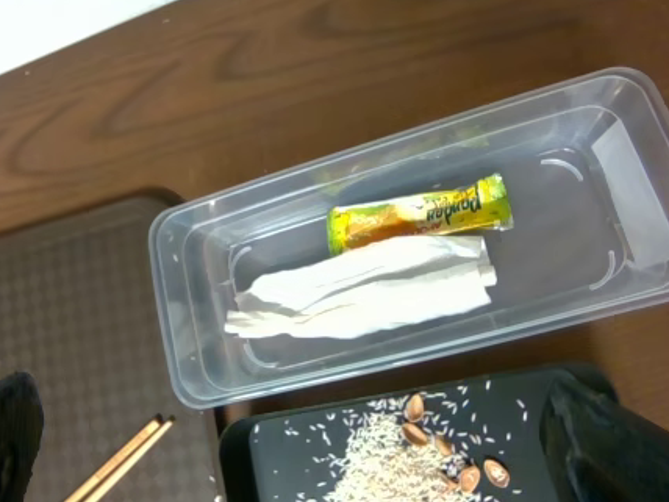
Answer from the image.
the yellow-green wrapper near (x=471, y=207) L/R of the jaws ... right
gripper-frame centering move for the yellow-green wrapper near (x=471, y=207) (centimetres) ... right by 13.2, down by 6.2
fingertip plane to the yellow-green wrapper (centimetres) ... 26.8
